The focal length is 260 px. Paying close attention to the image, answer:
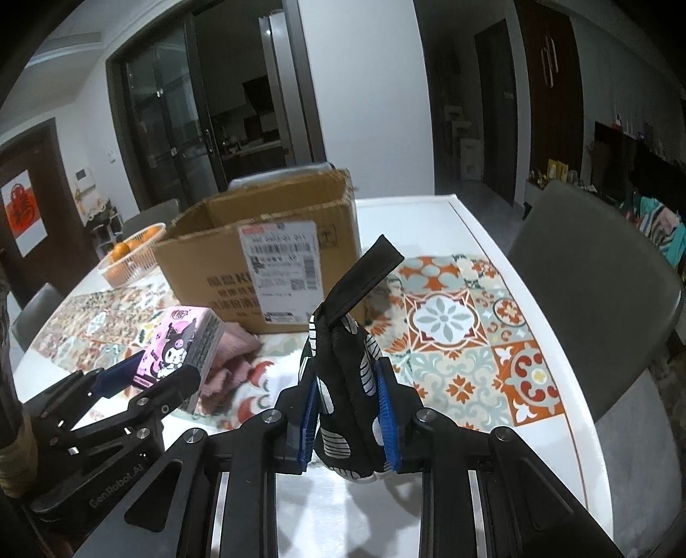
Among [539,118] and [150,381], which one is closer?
[150,381]

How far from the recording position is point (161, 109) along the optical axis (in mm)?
1150

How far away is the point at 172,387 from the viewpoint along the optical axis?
0.113 meters

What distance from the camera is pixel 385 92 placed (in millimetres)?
1048

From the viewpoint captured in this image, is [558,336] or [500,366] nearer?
[500,366]

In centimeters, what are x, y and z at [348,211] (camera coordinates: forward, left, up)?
(21.7, -0.2, 7.2)

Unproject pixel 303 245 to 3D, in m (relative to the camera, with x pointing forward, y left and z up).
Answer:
(0.235, 0.039, 0.046)

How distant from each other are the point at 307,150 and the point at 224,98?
2736mm

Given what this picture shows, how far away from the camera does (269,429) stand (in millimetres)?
70

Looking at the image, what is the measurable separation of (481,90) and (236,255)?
365.5 cm

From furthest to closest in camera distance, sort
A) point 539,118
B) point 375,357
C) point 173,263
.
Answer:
point 539,118, point 173,263, point 375,357

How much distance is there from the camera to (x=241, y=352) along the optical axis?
0.274 meters

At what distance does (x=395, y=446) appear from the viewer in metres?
0.069

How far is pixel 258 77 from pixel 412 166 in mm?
2911

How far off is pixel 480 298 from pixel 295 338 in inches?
9.41

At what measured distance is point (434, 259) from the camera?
39.9 centimetres

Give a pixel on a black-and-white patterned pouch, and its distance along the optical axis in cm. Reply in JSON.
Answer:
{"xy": [343, 378], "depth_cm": 9.5}

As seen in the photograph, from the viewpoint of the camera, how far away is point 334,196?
0.344 m
